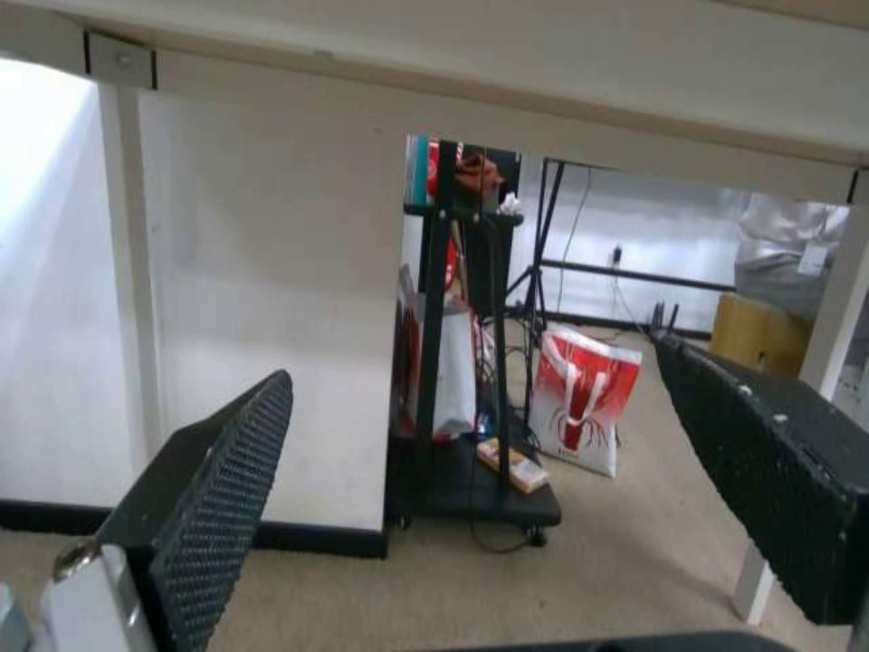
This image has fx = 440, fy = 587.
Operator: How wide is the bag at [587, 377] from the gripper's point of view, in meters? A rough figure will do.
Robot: approximately 0.27 meters
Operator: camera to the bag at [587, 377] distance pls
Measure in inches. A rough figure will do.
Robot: approximately 52 inches
